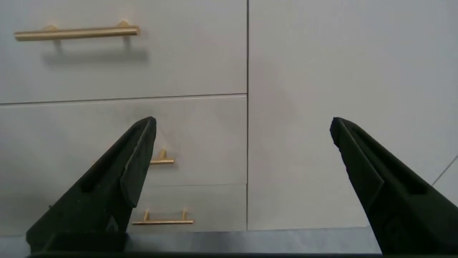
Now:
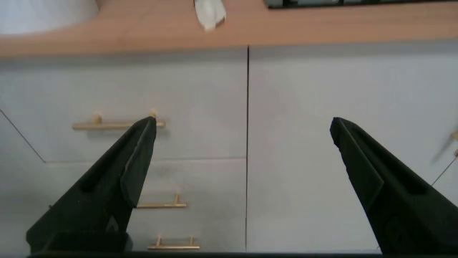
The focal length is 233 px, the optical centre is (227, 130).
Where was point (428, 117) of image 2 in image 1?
out of view
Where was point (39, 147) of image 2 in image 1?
out of view
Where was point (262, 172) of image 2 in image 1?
[267, 113]
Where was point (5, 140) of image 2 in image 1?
out of view
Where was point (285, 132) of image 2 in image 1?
[298, 45]
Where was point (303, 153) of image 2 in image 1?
[319, 82]
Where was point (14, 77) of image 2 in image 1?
out of view
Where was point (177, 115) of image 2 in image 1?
[155, 13]
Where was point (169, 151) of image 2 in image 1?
[148, 78]
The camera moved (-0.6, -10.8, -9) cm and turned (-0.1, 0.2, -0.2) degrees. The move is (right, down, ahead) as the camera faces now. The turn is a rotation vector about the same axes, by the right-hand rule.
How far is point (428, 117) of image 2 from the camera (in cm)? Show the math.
Same point in image 1: out of view, so can't triangulate
Depth by eye ≈ 35.8 cm
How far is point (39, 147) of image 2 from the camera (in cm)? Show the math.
Same point in image 1: out of view, so can't triangulate
Depth by eye ≈ 39.2 cm
